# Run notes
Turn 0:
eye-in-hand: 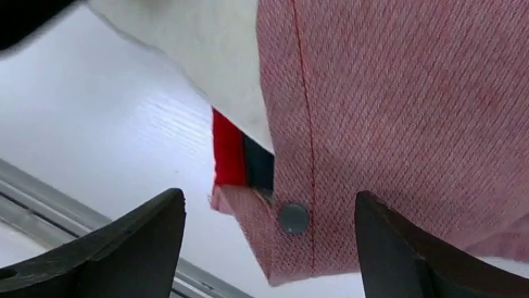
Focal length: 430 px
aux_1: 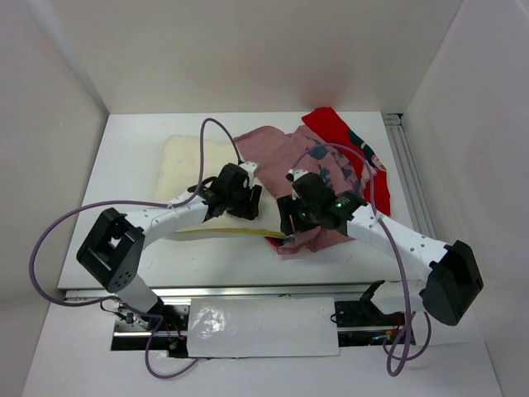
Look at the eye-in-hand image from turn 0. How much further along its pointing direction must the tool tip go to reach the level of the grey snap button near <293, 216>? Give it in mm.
5mm
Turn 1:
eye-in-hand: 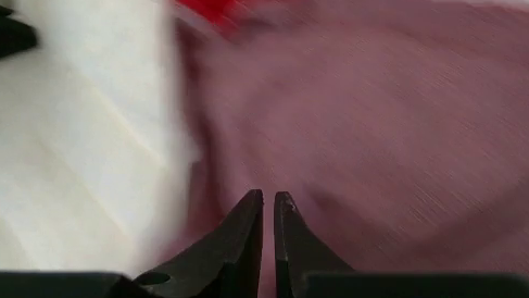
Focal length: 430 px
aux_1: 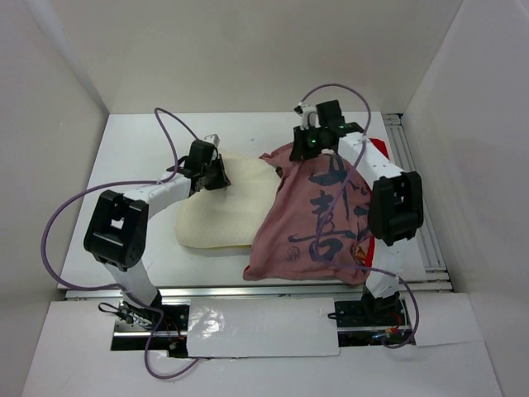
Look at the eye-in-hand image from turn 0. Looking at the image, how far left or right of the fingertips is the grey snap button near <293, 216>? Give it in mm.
Right 12mm
